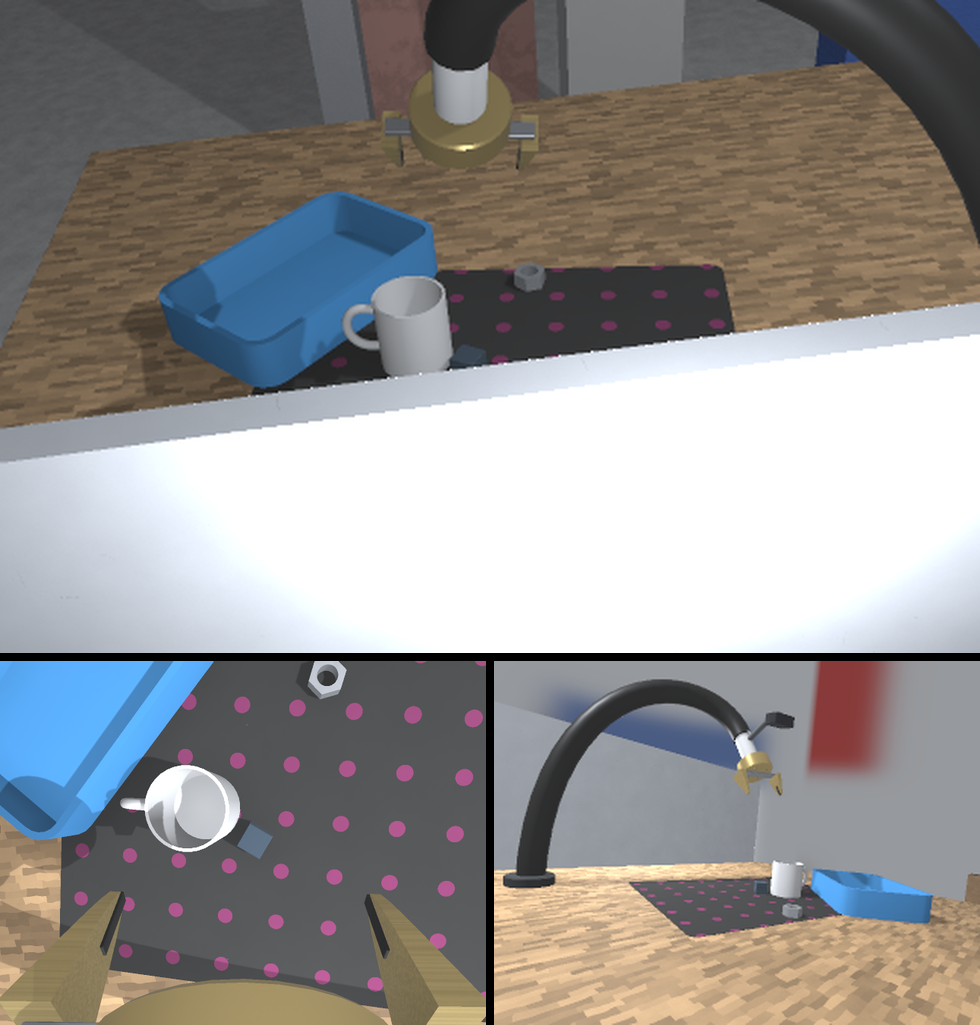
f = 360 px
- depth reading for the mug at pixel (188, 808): 39 centimetres
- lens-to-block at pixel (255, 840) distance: 36 centimetres
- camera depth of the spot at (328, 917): 39 centimetres
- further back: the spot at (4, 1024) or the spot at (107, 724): the spot at (4, 1024)
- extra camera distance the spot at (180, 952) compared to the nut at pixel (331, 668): 6 centimetres
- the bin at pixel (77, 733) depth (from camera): 40 centimetres
